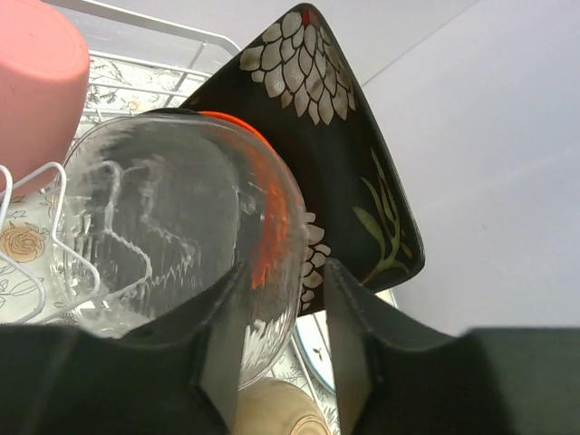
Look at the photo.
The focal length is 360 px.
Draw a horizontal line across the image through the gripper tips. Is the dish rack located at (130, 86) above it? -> Yes.
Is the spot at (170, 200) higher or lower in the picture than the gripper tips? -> The spot at (170, 200) is higher in the picture.
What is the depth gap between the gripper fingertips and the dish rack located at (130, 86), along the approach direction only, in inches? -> That'd be 9.8in.
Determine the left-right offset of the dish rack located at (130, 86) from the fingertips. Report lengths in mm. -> Looks like 161mm left.
